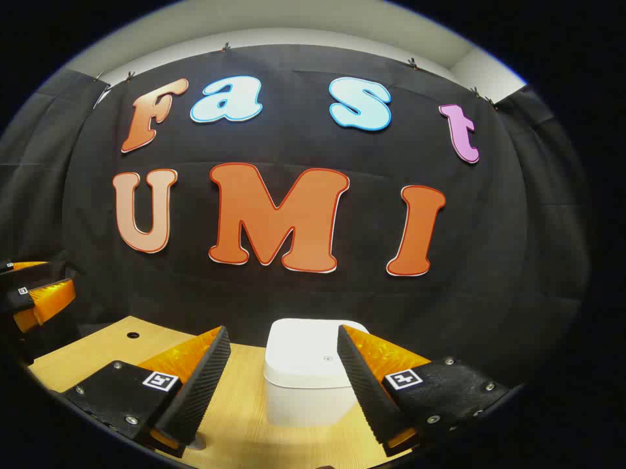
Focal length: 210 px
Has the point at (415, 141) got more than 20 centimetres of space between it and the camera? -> yep
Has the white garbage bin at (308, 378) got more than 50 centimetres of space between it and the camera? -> nope
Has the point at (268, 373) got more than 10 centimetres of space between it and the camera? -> yep
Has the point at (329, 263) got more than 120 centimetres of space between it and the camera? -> nope
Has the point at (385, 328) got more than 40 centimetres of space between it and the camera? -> yep
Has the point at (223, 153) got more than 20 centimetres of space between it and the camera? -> yep
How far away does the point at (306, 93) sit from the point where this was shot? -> 45.8 centimetres
